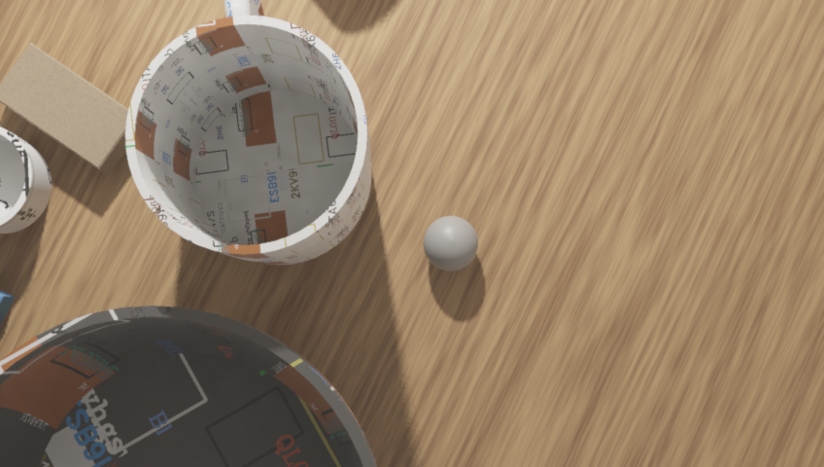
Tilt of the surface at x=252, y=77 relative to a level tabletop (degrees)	88
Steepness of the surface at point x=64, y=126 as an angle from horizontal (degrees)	0
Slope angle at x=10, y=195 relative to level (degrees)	0
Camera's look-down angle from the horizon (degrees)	85
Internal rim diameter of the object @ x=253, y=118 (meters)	0.084
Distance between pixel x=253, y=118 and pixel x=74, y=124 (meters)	0.081
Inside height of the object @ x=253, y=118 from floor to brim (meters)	0.105
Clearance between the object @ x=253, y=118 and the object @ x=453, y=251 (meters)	0.031
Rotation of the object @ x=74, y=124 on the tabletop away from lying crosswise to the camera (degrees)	34
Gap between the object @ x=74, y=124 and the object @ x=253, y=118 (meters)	0.025
